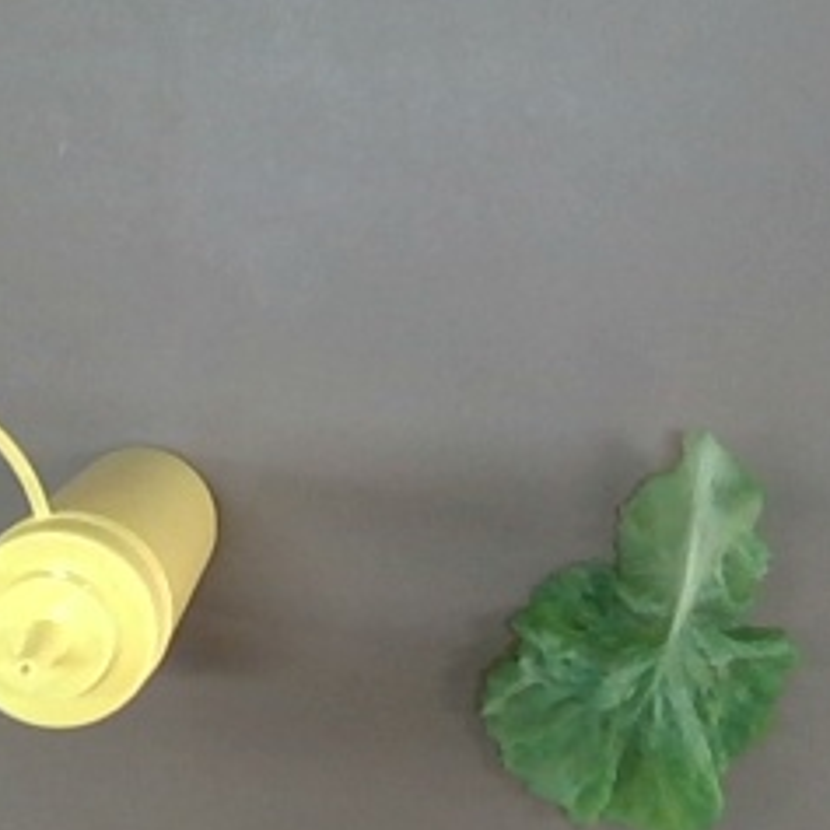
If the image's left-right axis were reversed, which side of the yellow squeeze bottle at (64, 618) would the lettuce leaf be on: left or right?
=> left
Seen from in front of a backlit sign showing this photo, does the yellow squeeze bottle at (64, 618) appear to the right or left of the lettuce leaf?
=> left
